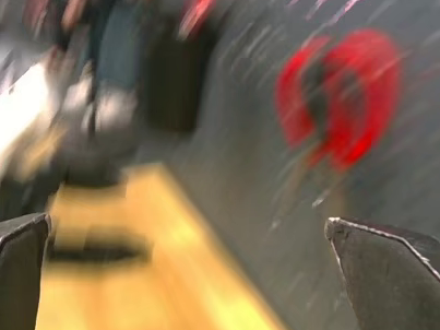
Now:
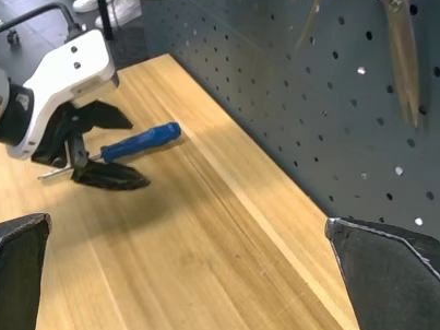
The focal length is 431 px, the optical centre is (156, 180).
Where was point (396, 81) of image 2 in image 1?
hidden
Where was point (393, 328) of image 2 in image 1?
on the gripper
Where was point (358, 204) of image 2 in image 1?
out of view
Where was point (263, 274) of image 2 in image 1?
out of view
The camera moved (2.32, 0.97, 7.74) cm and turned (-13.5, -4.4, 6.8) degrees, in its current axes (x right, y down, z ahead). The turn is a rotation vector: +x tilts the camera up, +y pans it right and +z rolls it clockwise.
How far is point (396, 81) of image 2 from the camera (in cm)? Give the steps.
Same point in image 1: hidden, so can't triangulate
Depth by eye: about 25.9 cm
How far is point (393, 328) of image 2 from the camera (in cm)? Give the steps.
Same point in image 1: it moves with the camera, so can't triangulate
Depth by eye: about 7.8 cm
